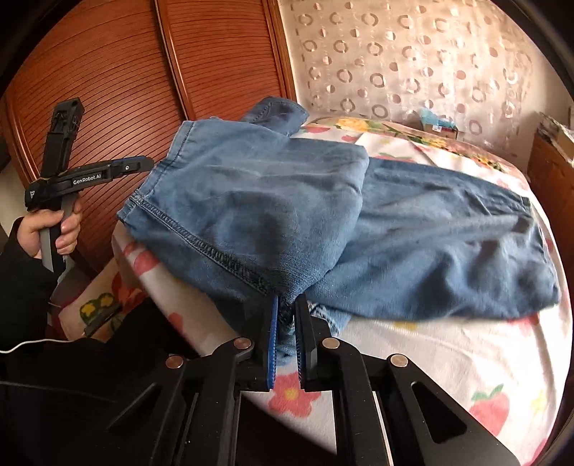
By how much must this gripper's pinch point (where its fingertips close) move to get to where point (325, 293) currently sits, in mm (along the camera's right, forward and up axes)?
(30, 32, 3)

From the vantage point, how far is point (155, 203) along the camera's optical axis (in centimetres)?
25.5

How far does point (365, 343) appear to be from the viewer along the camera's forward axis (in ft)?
0.48

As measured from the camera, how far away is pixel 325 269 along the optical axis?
0.16 meters

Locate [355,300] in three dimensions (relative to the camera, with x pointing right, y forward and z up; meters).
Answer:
(0.055, 0.159, -0.040)

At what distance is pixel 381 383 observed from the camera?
6.4 centimetres

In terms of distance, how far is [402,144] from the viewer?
1.093 ft

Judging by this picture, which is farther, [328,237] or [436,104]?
[436,104]

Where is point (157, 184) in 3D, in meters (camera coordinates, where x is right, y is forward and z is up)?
(-0.180, 0.271, 0.090)

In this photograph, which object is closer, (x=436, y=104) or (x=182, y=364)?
(x=182, y=364)

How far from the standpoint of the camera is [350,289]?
0.16 meters

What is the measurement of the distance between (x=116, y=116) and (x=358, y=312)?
928 mm

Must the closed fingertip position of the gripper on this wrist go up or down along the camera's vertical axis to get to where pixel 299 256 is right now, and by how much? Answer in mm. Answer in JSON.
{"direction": "up", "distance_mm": 30}

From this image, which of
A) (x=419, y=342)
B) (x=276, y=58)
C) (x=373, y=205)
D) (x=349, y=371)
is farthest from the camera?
(x=276, y=58)

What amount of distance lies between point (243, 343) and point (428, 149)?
0.43 meters

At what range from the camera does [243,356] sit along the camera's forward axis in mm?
73

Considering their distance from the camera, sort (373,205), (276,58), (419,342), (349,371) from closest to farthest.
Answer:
(349,371)
(419,342)
(373,205)
(276,58)

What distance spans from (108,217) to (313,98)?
2.13 metres

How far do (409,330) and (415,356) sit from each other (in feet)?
0.07

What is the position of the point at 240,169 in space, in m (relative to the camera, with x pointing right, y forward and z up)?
(-0.057, 0.276, 0.104)

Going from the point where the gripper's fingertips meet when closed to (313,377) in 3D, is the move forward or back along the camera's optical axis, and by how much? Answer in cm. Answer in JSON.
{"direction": "back", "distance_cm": 6.0}

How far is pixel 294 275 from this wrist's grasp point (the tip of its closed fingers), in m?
0.03

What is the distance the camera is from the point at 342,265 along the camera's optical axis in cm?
17.5

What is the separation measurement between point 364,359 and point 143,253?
280 mm

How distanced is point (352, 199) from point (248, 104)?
1.10 meters

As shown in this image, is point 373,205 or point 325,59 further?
point 325,59

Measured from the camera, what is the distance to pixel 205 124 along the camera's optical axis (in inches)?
12.08
